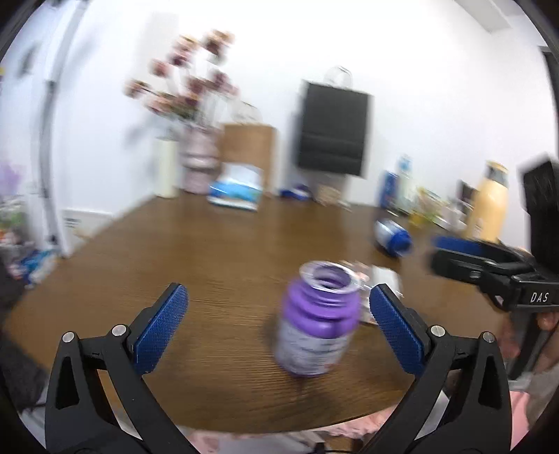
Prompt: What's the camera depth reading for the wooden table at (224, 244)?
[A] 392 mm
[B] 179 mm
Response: [A]

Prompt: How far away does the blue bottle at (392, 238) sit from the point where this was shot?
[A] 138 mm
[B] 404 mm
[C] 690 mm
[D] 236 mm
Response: [B]

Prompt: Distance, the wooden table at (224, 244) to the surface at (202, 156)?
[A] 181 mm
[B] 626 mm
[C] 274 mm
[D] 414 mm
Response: [D]

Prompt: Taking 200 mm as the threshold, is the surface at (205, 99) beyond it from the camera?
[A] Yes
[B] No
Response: [A]

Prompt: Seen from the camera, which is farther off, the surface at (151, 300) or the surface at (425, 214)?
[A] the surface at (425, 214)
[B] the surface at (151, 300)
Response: [A]

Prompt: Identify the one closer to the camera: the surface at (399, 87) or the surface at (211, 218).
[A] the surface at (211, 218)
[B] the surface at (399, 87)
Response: [A]

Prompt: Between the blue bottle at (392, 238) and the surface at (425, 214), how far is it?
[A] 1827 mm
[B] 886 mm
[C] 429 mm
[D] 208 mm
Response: [C]

